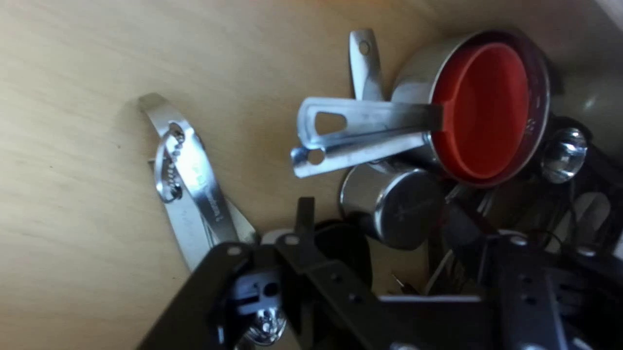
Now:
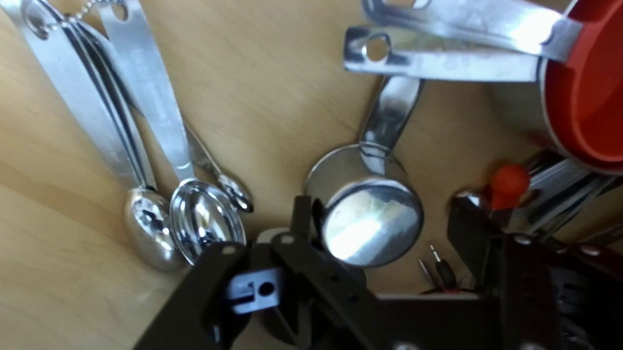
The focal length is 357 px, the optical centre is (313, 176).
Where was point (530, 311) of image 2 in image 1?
on the gripper
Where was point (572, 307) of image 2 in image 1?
on the gripper
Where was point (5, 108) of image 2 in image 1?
out of view
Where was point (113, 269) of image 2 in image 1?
out of view
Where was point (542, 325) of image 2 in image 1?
on the gripper
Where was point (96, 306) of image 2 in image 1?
out of view
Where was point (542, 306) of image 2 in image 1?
on the gripper
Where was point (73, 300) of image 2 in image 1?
out of view
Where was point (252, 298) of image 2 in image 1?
on the gripper
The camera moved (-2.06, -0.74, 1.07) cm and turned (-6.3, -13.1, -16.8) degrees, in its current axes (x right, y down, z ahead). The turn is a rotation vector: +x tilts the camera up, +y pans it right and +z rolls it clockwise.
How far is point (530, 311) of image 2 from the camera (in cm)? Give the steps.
In image 1: it moves with the camera, so can't triangulate
Depth by eye ≈ 8.0 cm
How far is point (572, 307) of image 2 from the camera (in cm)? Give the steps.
In image 1: it moves with the camera, so can't triangulate
Depth by eye ≈ 11.5 cm
